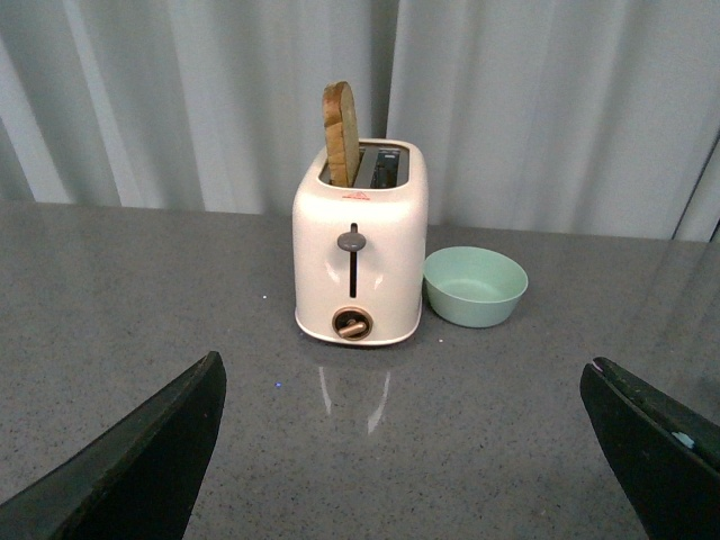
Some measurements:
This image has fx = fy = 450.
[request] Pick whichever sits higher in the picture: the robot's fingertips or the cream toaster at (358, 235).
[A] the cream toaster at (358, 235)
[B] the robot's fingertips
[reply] [A]
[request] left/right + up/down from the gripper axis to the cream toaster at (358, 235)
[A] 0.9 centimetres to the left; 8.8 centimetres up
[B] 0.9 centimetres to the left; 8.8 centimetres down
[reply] [B]
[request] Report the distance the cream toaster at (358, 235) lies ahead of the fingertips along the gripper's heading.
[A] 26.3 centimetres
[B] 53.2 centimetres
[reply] [A]
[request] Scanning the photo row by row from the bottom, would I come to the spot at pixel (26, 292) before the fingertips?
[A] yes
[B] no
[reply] [B]
